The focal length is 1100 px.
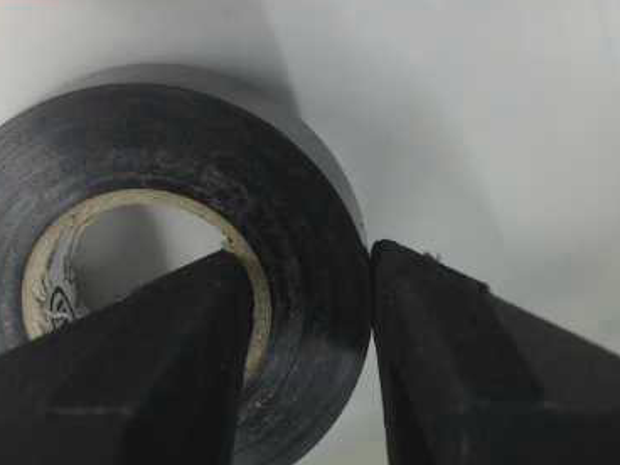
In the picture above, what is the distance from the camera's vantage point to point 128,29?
174 millimetres

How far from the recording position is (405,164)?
186 millimetres

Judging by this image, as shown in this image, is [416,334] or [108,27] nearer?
[416,334]

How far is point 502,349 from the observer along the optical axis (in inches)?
4.13

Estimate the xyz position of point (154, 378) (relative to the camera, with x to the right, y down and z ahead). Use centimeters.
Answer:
(-1.4, 1.4, 10.1)

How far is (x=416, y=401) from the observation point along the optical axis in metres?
0.119

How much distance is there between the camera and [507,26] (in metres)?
0.183

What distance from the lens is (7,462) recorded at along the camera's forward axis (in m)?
0.082

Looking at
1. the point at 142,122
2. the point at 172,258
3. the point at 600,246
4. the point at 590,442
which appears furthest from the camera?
the point at 600,246

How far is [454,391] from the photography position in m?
0.097

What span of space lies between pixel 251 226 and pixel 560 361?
0.198ft

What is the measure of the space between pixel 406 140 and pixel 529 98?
2.2 cm

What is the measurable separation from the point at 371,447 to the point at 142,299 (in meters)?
0.084

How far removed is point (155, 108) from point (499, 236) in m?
0.072

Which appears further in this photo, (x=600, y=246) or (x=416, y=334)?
(x=600, y=246)

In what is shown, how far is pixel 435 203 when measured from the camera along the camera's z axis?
189 mm

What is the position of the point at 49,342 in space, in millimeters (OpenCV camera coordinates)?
(-26, 11, 109)

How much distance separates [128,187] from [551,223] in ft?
0.264

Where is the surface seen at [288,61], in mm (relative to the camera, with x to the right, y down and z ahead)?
(-3, -28, 179)

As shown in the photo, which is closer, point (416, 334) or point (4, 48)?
point (416, 334)

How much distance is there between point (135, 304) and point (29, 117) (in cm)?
3.9

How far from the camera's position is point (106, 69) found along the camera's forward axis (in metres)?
0.173

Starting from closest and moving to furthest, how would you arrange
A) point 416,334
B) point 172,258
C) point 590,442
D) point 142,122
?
point 590,442, point 416,334, point 142,122, point 172,258
